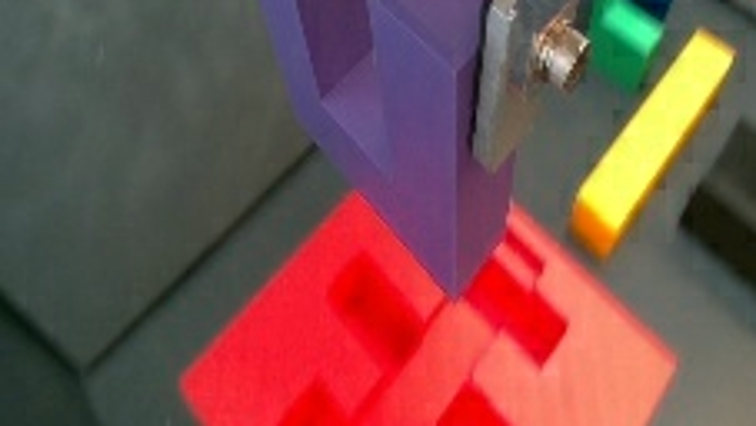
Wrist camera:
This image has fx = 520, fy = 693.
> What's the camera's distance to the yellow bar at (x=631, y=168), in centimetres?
42.5
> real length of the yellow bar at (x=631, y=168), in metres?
0.208
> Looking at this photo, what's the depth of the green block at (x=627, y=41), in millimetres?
481
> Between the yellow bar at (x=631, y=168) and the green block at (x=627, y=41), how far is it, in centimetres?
10.8
